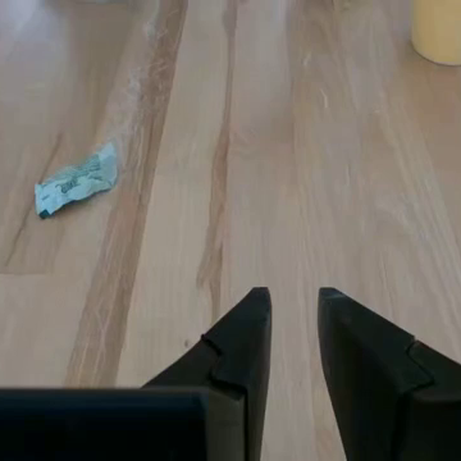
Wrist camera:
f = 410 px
**from the fingertips, is the green packet at pixel (86, 178) under 0.1 metres away
Yes or no?**
no

**What's the end-effector-frame vertical offset between the gripper's line and the cup at pixel (459, 26) in metres? Roughly is fine.**
0.09 metres up

**What's the distance to the cup at pixel (459, 26) from the camera position in metres? Roughly is fine.**
about 0.31 metres

**What's the left-right separation from the fingertips to the cup at pixel (459, 26) in metres? Roughly is fine.**
0.15 metres right

